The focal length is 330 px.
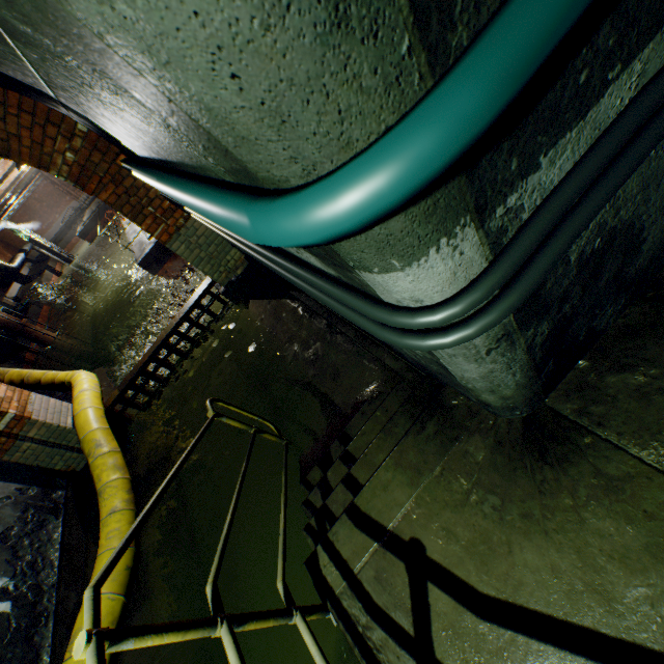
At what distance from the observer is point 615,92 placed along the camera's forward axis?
2.80 ft

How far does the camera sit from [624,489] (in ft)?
4.54

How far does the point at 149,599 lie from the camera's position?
371 centimetres

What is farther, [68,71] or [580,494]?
[580,494]

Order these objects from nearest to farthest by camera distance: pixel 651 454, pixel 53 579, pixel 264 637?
pixel 651 454
pixel 264 637
pixel 53 579

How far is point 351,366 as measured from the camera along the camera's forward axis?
11.0 ft

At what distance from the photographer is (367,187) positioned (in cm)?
53

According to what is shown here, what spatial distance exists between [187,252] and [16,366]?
65.2 ft

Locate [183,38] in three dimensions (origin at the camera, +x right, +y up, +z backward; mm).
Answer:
(-199, 391, -443)

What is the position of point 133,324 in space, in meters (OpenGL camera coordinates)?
(-15.28, 0.60, -25.53)

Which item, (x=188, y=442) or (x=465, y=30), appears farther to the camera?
(x=188, y=442)

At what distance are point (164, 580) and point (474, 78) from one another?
5.04 m

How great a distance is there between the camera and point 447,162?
1.70ft

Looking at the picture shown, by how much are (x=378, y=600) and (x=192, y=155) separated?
2.15 m

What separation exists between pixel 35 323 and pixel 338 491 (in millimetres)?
28845

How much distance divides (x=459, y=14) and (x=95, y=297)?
4117 cm

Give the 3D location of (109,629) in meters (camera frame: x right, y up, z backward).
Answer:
(-0.71, -0.95, -1.06)

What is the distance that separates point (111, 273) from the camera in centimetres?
3806

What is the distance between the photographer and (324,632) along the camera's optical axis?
2.70m

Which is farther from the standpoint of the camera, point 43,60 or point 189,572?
point 189,572

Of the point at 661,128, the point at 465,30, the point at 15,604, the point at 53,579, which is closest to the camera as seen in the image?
the point at 465,30

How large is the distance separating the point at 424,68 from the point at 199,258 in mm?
5197

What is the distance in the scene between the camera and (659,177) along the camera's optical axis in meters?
1.21
